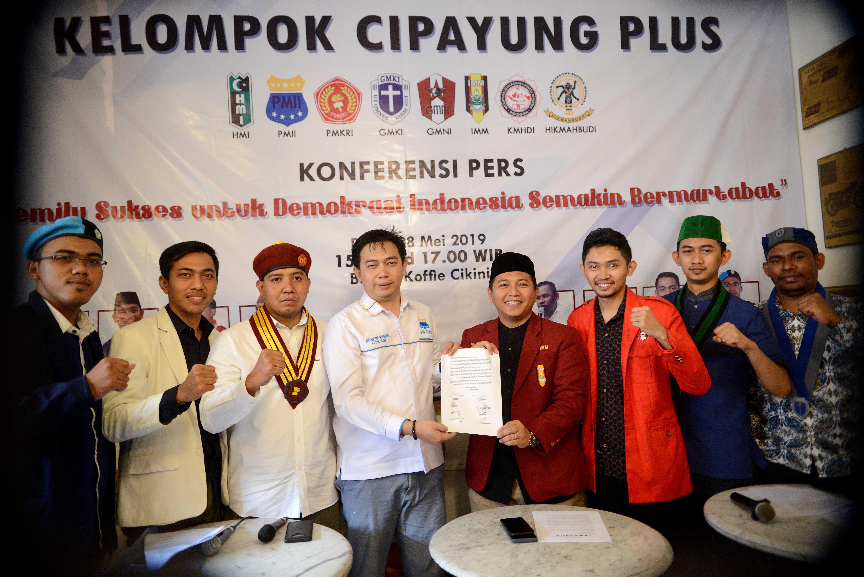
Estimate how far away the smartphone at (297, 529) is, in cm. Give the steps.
Edges: (285, 531), (313, 531)
Real size across the view: about 8.2 cm
Size in the image = 313 - 285 = 28 px
Focal length: about 620 px
Distance from the camera = focal length * real size / size in the image = 620 * 8.2 / 28 = 181.6 cm
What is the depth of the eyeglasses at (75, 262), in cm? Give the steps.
Edges: (37, 260), (103, 267)
Real size across the view: about 18.8 cm
Size in the image = sqrt((103 - 37)^2 + (267 - 260)^2) = 66 px
Distance from the camera = focal length * real size / size in the image = 620 * 18.8 / 66 = 176.6 cm
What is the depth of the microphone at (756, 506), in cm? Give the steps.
Edges: (730, 498), (774, 508)
Real size across the view: about 13.2 cm
Size in the image = sqrt((774 - 730)^2 + (508 - 498)^2) = 45 px
Distance from the camera = focal length * real size / size in the image = 620 * 13.2 / 45 = 181.9 cm
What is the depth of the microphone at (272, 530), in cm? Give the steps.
Edges: (285, 516), (263, 542)
Real size across the view: about 10.2 cm
Size in the image = sqrt((285 - 263)^2 + (542 - 516)^2) = 34 px
Distance from the camera = focal length * real size / size in the image = 620 * 10.2 / 34 = 186.0 cm
